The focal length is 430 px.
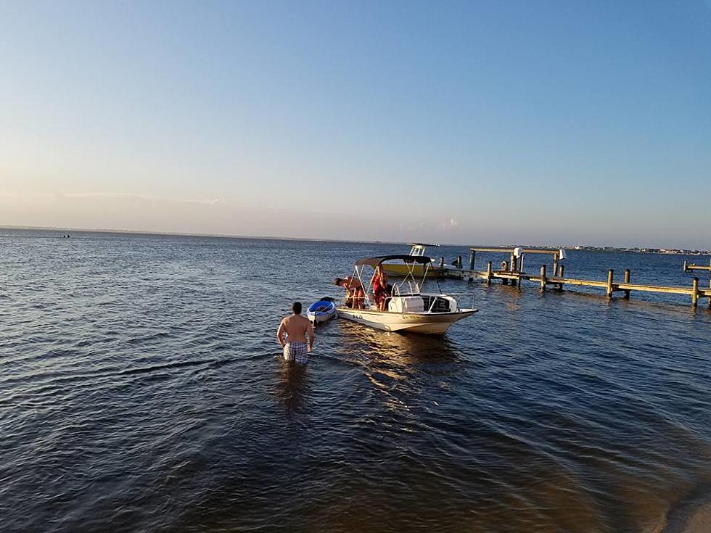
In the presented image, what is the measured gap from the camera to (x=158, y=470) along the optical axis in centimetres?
739

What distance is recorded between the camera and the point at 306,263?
74688 millimetres

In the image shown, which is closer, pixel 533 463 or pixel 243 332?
pixel 533 463

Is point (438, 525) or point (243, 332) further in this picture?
point (243, 332)

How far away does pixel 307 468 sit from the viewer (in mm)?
7629

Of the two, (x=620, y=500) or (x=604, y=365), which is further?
(x=604, y=365)

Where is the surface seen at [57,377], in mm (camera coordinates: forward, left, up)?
(11836, 8129, -3030)

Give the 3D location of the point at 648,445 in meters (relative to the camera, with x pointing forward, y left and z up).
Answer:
(8.93, -6.04, -3.69)

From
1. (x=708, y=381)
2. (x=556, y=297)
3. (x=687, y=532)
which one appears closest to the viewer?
(x=687, y=532)

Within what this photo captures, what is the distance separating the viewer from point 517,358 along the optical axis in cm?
1585

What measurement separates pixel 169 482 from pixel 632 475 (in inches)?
314

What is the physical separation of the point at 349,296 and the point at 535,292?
21.6 metres

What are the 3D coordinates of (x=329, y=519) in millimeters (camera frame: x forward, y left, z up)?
(6270, 383, -3661)

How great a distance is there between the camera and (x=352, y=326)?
67.2 feet

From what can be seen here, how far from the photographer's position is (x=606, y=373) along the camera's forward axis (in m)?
14.2

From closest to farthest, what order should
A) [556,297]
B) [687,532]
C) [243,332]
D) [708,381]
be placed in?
1. [687,532]
2. [708,381]
3. [243,332]
4. [556,297]

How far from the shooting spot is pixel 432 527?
617cm

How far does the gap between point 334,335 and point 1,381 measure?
11.1 meters

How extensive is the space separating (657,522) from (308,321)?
9.16m

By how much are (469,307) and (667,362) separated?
13284 millimetres

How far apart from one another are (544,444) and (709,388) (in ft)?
25.0

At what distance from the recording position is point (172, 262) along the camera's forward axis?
203 ft

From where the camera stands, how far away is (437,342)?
58.4ft
